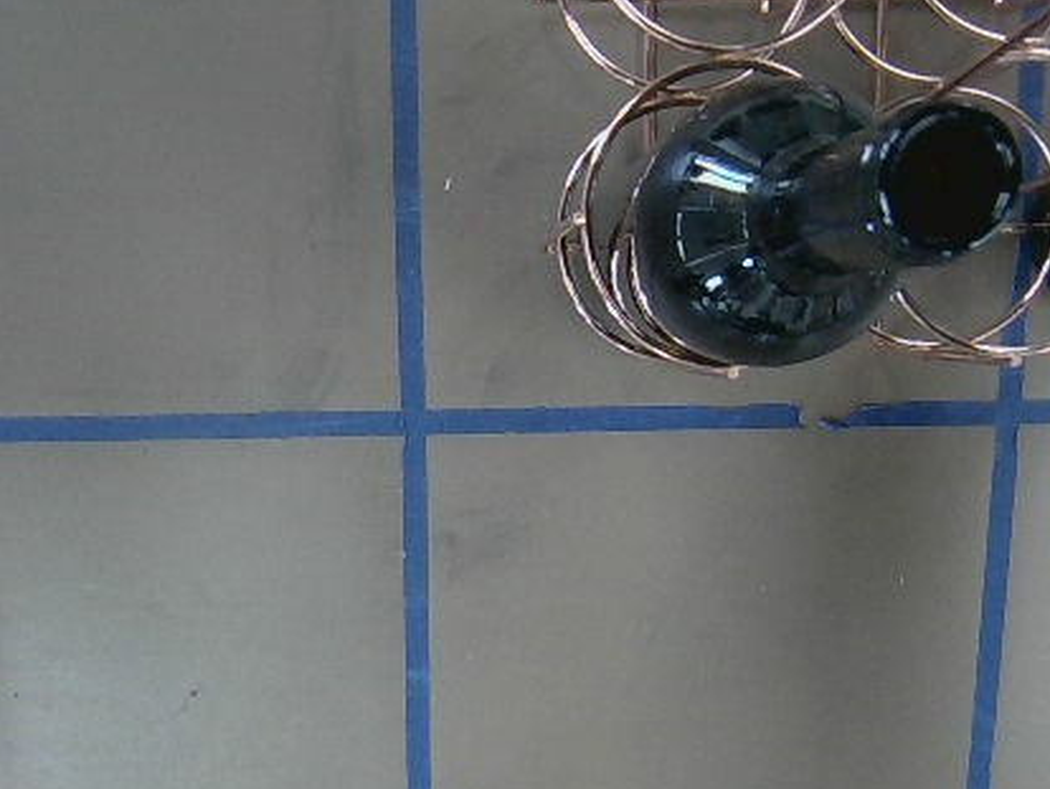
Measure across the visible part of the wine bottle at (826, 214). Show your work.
Physical size ≈ 6.5 cm
Edge pixels: (826, 87), (826, 351)
Size in pixels = 351 - 87 = 264 px
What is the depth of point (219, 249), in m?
0.449
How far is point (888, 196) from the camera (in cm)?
20.6
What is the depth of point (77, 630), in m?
0.477
